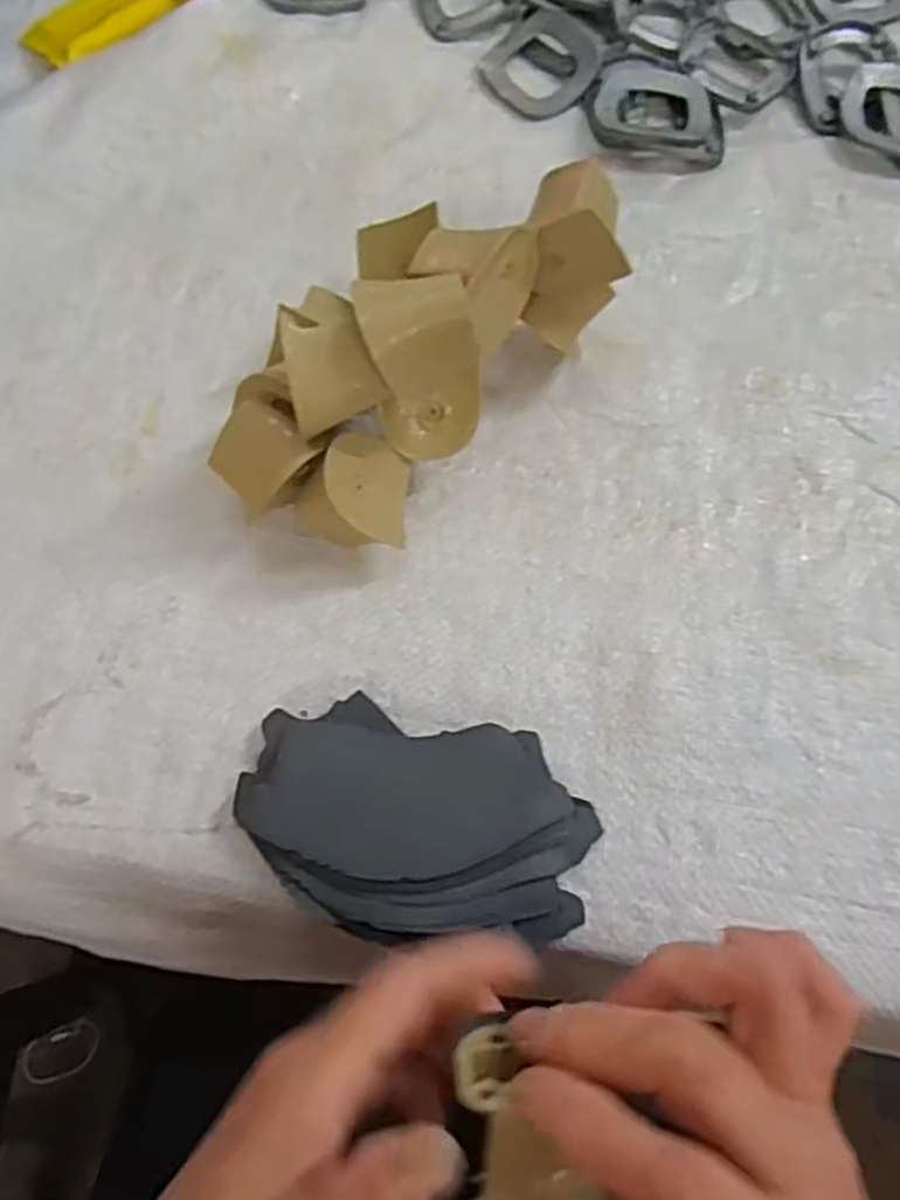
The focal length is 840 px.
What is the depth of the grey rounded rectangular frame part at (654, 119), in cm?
45.9
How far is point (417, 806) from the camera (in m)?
0.314
